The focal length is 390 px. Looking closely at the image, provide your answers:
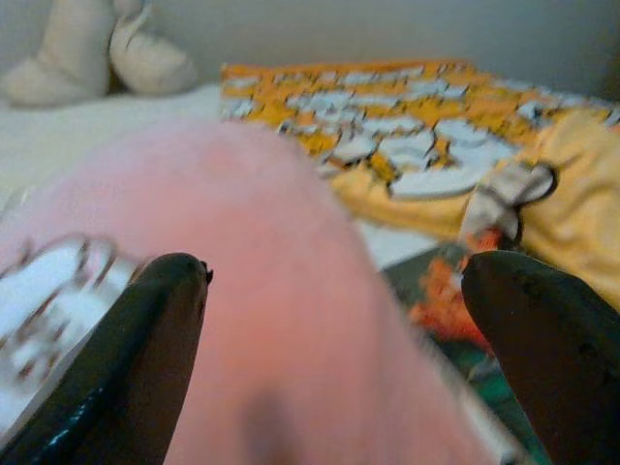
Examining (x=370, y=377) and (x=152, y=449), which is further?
(x=370, y=377)

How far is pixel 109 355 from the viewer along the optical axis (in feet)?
0.197

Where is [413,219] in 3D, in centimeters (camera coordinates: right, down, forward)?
(11.1, -1.1, 41.9)

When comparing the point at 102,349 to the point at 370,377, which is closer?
the point at 102,349

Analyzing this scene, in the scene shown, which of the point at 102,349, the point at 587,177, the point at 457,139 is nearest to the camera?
the point at 102,349

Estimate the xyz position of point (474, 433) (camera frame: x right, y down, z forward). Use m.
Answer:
(0.077, 0.095, 0.183)

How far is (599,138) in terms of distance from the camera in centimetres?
36.1

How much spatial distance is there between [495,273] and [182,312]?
2.73 inches

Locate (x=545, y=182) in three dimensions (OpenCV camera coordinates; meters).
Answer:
(0.210, -0.042, 0.348)

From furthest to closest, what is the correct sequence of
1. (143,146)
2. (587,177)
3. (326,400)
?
1. (587,177)
2. (143,146)
3. (326,400)

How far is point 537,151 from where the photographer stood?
36.5cm

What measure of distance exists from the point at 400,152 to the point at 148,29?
79.8cm

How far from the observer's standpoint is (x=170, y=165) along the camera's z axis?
234 mm

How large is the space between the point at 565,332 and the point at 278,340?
10.5cm

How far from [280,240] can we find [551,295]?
13.6 centimetres

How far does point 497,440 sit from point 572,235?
0.651ft

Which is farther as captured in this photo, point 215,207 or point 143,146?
point 143,146

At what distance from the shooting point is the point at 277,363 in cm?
14.7

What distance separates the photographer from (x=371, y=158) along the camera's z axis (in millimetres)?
515

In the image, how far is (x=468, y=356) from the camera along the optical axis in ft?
0.862

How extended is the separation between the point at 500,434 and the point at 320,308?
0.464ft

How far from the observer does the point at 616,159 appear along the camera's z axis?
1.130ft

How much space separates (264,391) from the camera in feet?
0.462
